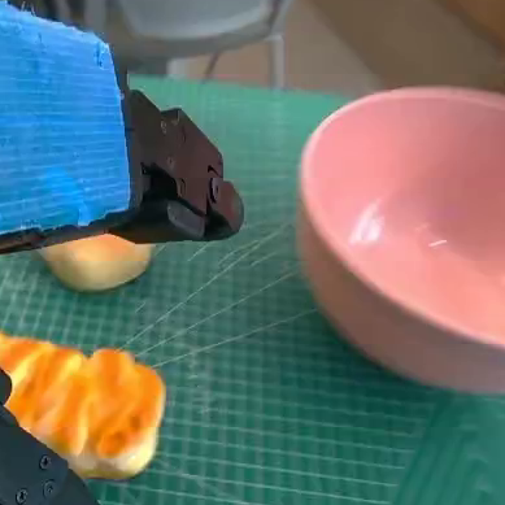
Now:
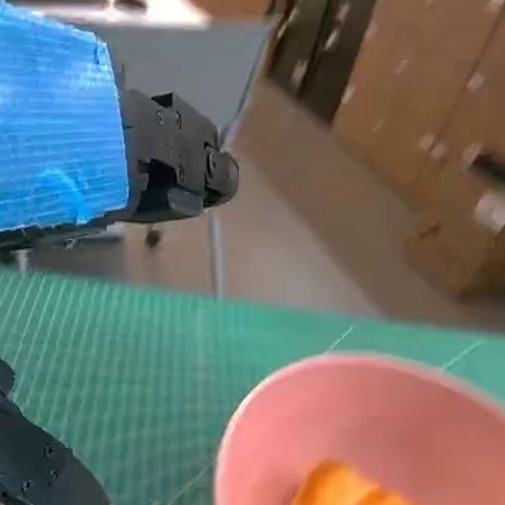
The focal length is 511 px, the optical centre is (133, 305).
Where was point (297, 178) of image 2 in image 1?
[367, 24]
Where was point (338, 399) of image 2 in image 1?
[421, 135]
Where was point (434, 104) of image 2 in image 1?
out of view
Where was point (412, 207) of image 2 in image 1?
[499, 49]
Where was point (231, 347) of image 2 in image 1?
[308, 132]
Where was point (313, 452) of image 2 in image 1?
[393, 190]
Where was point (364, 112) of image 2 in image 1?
out of view
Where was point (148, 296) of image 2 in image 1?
[224, 91]
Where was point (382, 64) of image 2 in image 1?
out of view
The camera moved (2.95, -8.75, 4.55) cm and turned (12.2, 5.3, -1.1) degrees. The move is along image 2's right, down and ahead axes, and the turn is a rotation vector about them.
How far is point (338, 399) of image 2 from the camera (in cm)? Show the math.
In image 1: (421, 135)
Lens distortion: small
With the camera's turn undone = (421, 135) rotated by (-12.2, -5.3, 1.1) degrees = (353, 259)
Parallax in y = 259 - 399 = -140 px
Pixels from centre = 259 - 305 = -46 px
Depth = (focal length * move down - pixels from centre * move ahead) / parallax = (511 * (-8.75) - (-46) * 4.55) / (-140) = (-4471.25 - (-209.3)) / (-140) = -4261.95 / (-140) = 30.4 cm
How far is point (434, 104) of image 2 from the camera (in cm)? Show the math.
In image 1: out of view, so can't triangulate
Depth by eye: about 194.8 cm
